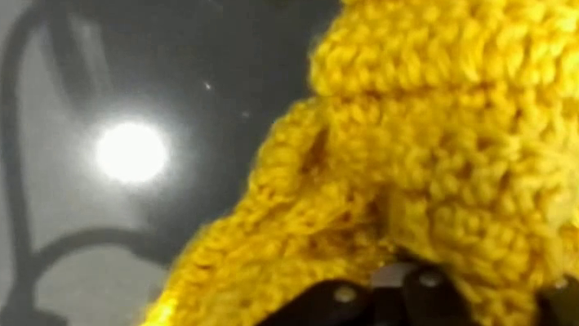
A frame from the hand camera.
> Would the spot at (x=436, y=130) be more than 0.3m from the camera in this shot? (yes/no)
no
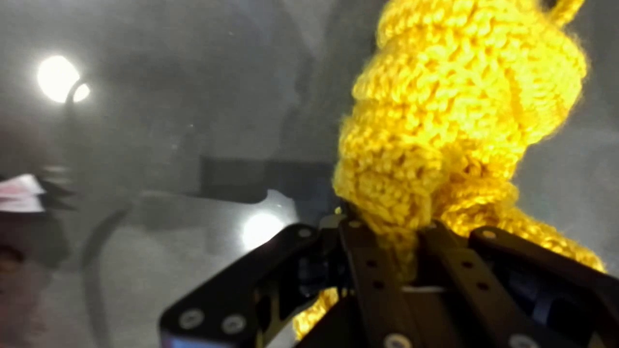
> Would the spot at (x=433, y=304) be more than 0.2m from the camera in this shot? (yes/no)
no
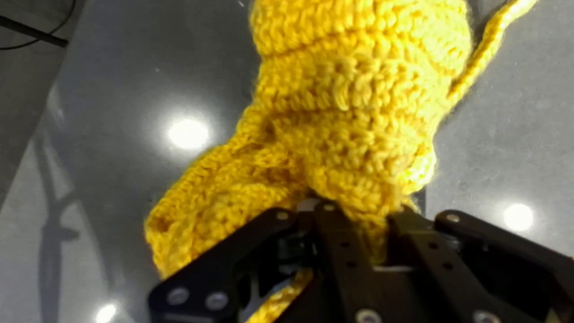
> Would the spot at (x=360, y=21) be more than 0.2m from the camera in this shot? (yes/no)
no
